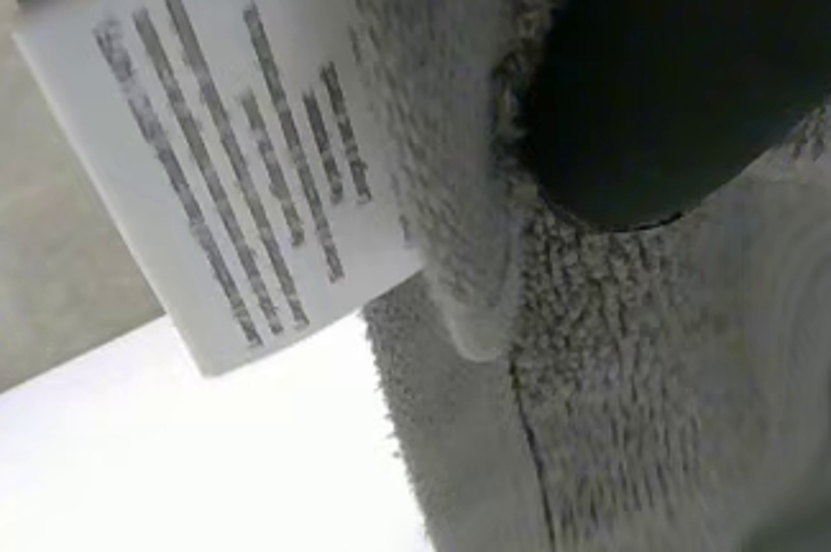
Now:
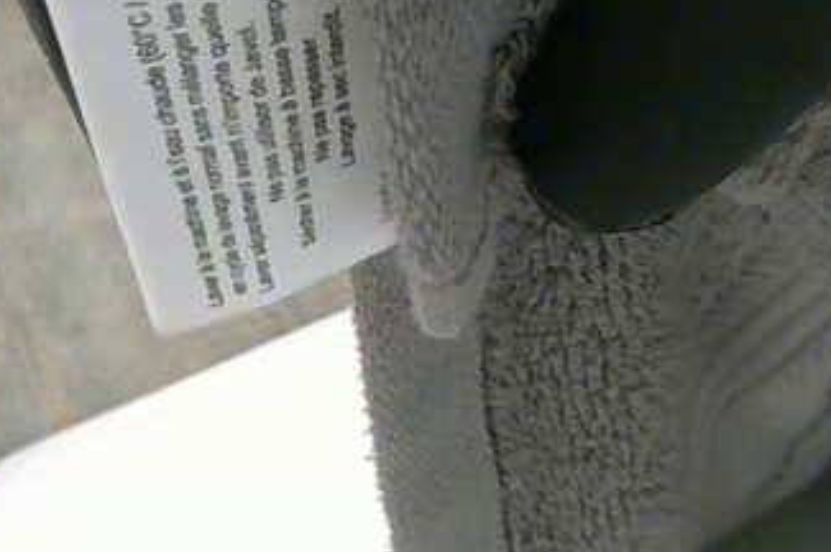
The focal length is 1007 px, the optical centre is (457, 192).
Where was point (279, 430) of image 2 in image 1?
[159, 403]
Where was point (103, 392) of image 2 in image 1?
out of view
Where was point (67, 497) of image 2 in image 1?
out of view
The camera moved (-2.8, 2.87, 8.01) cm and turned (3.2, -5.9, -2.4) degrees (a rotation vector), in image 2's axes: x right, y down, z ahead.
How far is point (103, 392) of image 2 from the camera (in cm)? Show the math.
In image 1: out of view, so can't triangulate
Depth by eye ≈ 63.1 cm
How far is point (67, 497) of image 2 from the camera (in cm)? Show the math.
In image 1: out of view, so can't triangulate
Depth by eye ≈ 53.3 cm
